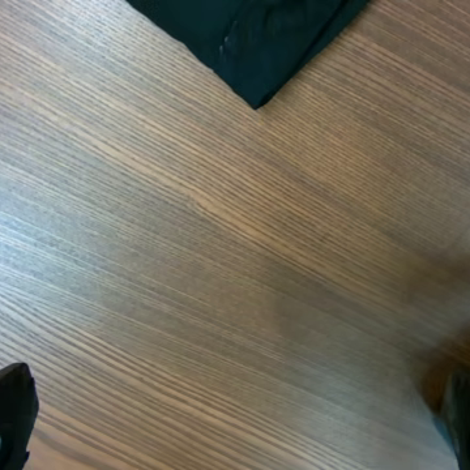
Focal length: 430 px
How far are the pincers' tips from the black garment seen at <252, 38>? 0.171 metres
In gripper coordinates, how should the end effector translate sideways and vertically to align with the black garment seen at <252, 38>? right by 0.004 metres and up by 0.068 metres
